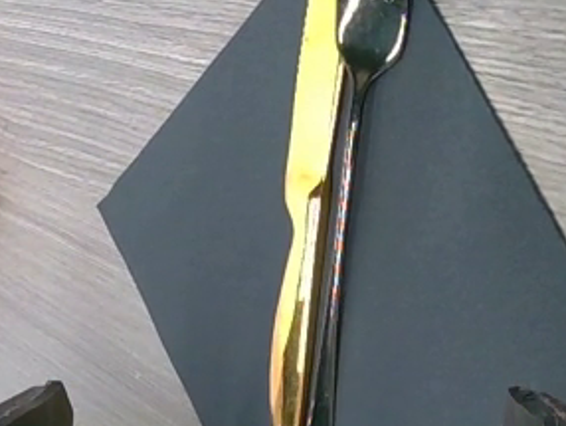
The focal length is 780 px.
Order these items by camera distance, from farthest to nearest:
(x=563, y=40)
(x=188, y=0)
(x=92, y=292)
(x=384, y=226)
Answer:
1. (x=92, y=292)
2. (x=188, y=0)
3. (x=384, y=226)
4. (x=563, y=40)

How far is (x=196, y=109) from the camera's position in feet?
1.020

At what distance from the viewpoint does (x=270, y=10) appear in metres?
0.275

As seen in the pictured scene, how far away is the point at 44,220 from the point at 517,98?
0.920 feet

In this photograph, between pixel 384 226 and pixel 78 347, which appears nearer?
pixel 384 226

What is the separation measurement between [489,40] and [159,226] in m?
0.176

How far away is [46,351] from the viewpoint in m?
0.445

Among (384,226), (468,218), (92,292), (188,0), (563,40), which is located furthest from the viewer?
(92,292)

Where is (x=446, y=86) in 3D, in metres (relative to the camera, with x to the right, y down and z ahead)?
(0.047, -0.036, 0.230)

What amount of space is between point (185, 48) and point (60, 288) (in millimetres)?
171

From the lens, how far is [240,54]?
288 millimetres

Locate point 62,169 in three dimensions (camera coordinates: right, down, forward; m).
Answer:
(-0.110, -0.021, 0.393)

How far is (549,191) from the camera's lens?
21.2 centimetres

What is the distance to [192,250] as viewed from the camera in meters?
0.329

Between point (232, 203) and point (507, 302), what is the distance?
12.1 cm

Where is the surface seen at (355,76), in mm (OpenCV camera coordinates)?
(23, -42, 249)

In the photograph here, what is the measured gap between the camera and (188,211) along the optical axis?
32.7cm

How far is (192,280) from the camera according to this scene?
0.333 metres

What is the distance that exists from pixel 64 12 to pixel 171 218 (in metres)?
0.110

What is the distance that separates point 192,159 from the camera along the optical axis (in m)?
0.318

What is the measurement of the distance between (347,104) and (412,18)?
0.113ft

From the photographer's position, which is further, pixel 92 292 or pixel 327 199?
pixel 92 292
